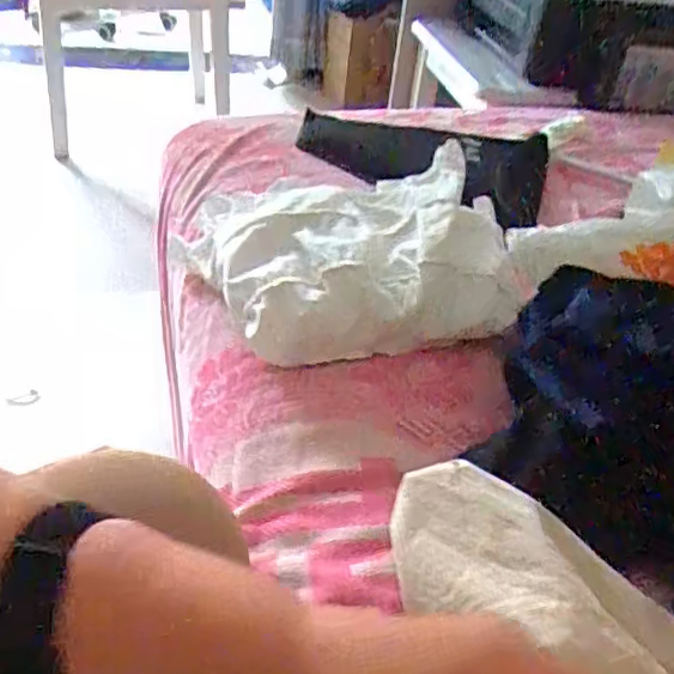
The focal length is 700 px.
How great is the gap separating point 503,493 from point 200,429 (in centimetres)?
27.7

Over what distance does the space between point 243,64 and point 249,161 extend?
1500mm

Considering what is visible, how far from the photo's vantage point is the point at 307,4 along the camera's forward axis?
1.872 m

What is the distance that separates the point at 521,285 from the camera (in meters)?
0.593

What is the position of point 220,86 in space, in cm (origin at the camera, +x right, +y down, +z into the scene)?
(-38.8, -83.5, 235.1)

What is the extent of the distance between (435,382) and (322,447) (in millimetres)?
116

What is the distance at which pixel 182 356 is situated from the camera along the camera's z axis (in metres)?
0.668

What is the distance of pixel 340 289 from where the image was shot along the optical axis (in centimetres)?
57.5

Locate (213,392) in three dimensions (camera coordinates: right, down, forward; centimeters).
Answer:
(-10.5, 4.7, 59.3)

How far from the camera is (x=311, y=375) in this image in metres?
0.570

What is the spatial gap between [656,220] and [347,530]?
1.094ft

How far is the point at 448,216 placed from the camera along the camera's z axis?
0.622 meters

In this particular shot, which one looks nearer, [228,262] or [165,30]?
[228,262]

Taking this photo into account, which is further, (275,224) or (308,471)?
(275,224)

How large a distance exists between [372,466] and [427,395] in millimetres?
88

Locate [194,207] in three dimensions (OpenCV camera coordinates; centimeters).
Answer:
(-16.5, -15.0, 81.4)

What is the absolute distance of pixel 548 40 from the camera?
3.817ft

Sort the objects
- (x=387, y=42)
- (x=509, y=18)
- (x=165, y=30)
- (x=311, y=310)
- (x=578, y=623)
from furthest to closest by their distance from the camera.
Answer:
(x=165, y=30), (x=387, y=42), (x=509, y=18), (x=311, y=310), (x=578, y=623)

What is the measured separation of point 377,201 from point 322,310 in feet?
0.596

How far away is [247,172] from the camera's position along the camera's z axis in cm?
84.8

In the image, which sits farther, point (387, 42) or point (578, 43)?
point (387, 42)

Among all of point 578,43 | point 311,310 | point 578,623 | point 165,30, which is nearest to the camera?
point 578,623

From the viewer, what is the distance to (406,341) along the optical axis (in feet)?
1.939
